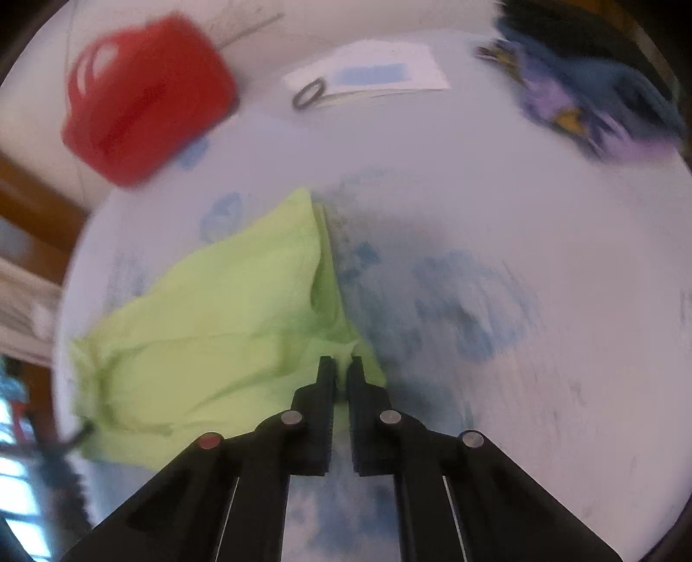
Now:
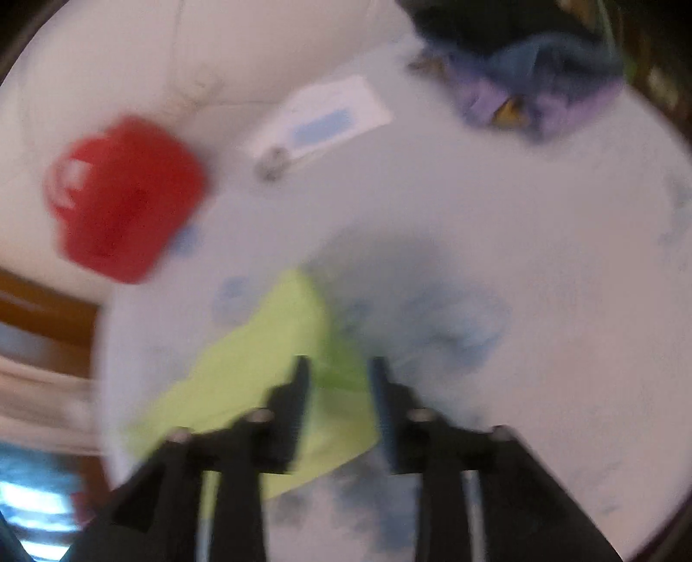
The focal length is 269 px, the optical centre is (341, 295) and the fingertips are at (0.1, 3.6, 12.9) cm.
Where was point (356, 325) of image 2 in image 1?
[357, 272]
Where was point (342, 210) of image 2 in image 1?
[373, 151]
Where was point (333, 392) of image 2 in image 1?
[312, 341]
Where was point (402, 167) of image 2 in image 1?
[451, 129]
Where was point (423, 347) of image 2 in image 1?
[430, 319]
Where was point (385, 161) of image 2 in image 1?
[433, 119]
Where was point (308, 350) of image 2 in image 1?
[292, 286]
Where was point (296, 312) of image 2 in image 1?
[291, 239]
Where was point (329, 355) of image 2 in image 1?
[317, 298]
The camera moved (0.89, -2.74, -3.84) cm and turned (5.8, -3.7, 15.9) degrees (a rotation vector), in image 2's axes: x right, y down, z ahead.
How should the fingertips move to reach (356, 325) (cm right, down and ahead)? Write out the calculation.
Same point in image 1: (357, 272)
Lens distortion: small
Without the rotation = (357, 272) rotated by (-5.8, 3.7, -15.9) degrees = (371, 293)
Parallax in y = 293 - 325 = -32 px
Pixels from centre = 293 - 295 = -2 px
Depth = (focal length * move down - pixels from centre * move ahead) / parallax = (269 * (-2.74) - (-2) * (-3.84)) / (-32) = (-737.06 - 7.68) / (-32) = -744.74 / (-32) = 23.3 cm
Right of the camera = (x - centre x) * depth / focal length = (356 - 341) * 23.3 / 269 = 1.3 cm
Down from the camera = (y - centre y) * depth / focal length = (325 - 295) * 23.3 / 269 = 2.6 cm
Offset = (right, down, depth) - fingertips = (1.3, 2.6, 23.3) - (0.1, 3.6, 12.9) = (1.2, -1.0, 10.4) cm
Would the fingertips close on that exact spot? no
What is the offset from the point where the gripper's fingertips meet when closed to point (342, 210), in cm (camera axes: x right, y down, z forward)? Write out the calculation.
Same point in image 1: (373, 151)
Lens distortion: too large to triangulate
Depth by eye: about 27.4 cm
Right of the camera: about 0.1 cm
Down from the camera: about -8.9 cm
Offset = (right, down, depth) - fingertips = (0.1, -8.9, 27.4) - (0.1, 3.6, 12.9) = (0.0, -12.5, 14.5) cm
Would the fingertips close on that exact spot? no
